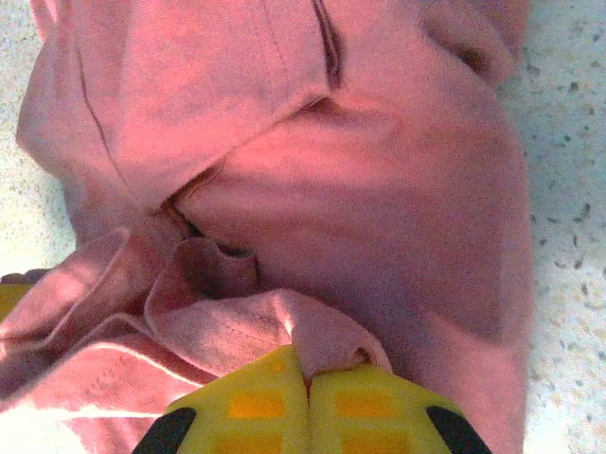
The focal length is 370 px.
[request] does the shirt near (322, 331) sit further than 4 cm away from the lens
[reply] Yes
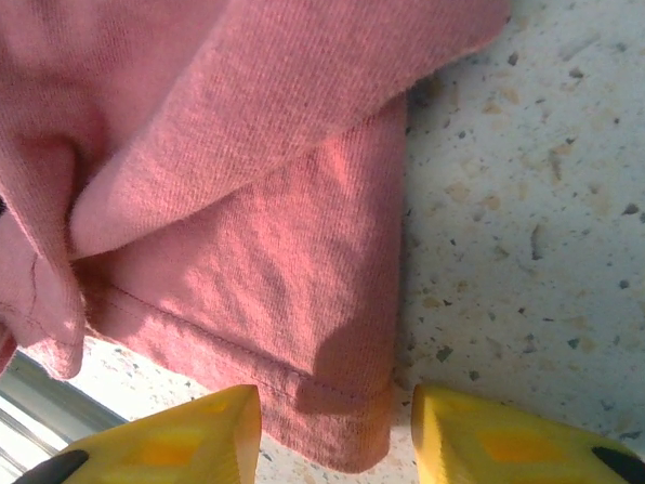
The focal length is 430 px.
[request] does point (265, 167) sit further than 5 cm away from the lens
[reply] Yes
